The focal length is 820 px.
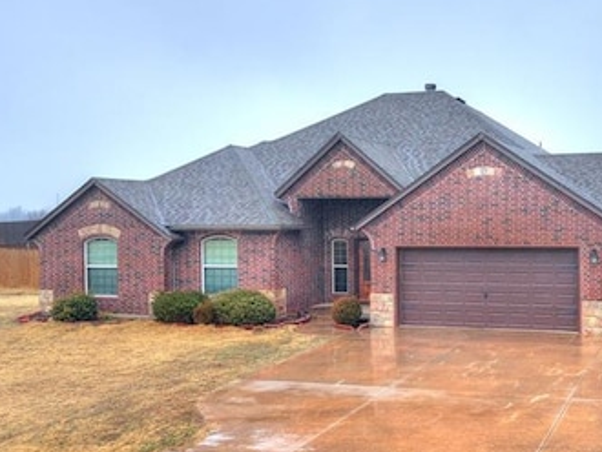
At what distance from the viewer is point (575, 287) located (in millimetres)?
20548

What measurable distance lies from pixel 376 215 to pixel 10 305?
16.3 meters

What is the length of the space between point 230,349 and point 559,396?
29.0 feet

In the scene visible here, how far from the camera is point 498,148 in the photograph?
69.3 feet

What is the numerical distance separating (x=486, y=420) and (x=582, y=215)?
1015 centimetres

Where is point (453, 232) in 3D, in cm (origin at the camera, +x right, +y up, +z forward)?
(412, -17, 2176)

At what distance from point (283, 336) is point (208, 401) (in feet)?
24.5

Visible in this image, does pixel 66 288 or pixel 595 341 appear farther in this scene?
pixel 66 288

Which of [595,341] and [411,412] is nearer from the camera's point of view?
[411,412]

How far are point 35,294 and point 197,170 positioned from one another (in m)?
12.9

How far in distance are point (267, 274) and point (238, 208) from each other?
2.41 metres

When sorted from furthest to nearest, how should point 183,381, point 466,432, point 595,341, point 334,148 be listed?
point 334,148 → point 595,341 → point 183,381 → point 466,432

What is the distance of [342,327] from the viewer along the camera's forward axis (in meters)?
22.5

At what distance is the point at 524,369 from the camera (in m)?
15.6

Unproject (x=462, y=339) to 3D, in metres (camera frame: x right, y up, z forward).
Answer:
(3.96, -2.80, 19.61)

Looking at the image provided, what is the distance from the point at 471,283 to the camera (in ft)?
71.5

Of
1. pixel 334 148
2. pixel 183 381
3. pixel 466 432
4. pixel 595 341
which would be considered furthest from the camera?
pixel 334 148

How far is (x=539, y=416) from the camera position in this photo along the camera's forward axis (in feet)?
38.8

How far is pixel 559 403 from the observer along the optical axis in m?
12.6

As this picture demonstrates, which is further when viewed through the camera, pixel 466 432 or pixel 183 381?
pixel 183 381

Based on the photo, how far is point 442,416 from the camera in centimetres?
1206

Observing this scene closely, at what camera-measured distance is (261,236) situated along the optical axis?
24.7 m

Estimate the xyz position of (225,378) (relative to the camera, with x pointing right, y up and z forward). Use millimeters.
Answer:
(-1438, -2940, 15868)
